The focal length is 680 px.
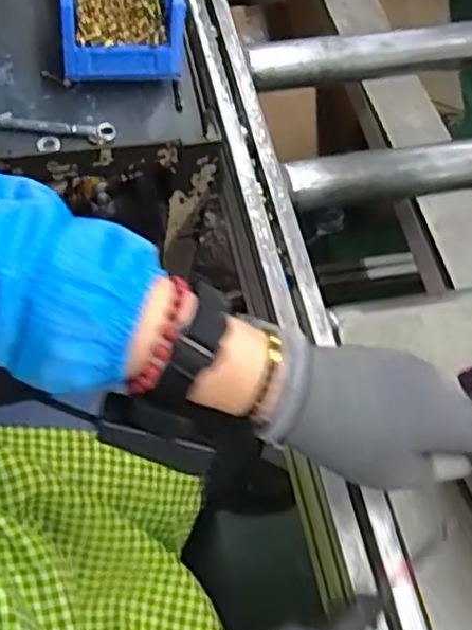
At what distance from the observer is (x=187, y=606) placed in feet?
2.054

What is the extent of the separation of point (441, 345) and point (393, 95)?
1.835 feet

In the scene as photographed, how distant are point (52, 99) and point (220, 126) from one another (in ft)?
0.514

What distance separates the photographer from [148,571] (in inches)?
24.35

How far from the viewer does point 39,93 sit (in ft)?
1.939

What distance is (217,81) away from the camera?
64.4 cm

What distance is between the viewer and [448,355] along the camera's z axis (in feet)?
1.807

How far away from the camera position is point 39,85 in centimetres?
59.6

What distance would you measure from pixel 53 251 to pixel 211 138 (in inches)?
10.60

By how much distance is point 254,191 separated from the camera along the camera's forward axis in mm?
600

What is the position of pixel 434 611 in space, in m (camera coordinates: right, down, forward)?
(0.118, 0.181, 0.477)

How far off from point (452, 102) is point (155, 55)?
0.773 metres

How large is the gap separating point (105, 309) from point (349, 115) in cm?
82.2

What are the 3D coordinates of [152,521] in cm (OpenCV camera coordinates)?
(-8.0, 18.3, 64.0)

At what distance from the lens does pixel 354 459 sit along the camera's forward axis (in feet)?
1.339

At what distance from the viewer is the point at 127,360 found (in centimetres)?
37.4

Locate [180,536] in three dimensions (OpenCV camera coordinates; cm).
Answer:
(-5.8, 20.3, 67.0)

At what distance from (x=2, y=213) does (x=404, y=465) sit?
0.858 ft
